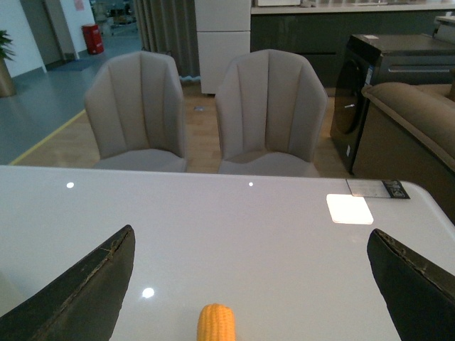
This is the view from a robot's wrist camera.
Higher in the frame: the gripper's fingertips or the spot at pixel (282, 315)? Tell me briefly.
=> In the frame, the gripper's fingertips appear higher than the spot at pixel (282, 315).
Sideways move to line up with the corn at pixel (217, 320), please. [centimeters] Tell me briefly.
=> Should be 2.2 cm to the left.
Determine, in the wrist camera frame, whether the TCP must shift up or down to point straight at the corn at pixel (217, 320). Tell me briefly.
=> I'd say down.
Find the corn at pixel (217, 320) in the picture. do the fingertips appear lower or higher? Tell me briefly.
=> The fingertips are higher in the picture.
